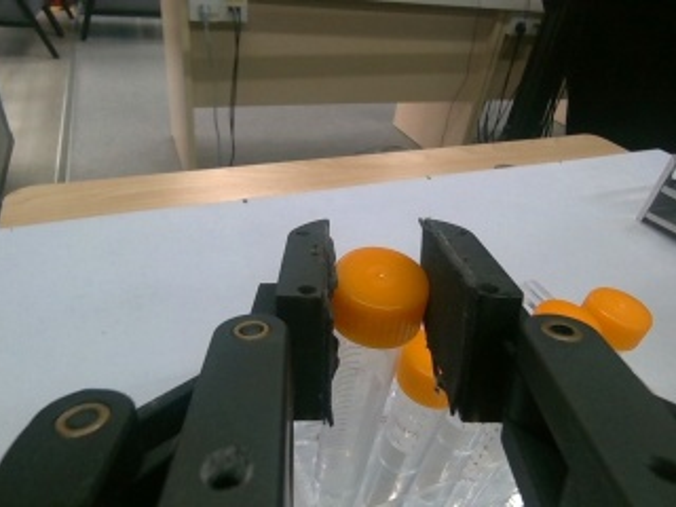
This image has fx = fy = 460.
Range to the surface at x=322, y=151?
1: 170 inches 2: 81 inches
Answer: 2
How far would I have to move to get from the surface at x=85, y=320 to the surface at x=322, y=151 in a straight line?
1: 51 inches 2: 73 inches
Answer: 2
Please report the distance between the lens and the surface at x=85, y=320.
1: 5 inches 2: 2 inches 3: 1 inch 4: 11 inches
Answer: 4
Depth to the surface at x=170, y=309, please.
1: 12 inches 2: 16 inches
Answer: 1
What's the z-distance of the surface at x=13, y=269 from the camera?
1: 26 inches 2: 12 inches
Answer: 2
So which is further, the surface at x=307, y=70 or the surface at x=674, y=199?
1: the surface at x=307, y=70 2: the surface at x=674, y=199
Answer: 1
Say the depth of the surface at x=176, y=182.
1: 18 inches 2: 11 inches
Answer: 1
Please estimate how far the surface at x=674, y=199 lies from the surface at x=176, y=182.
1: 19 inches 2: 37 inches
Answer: 1
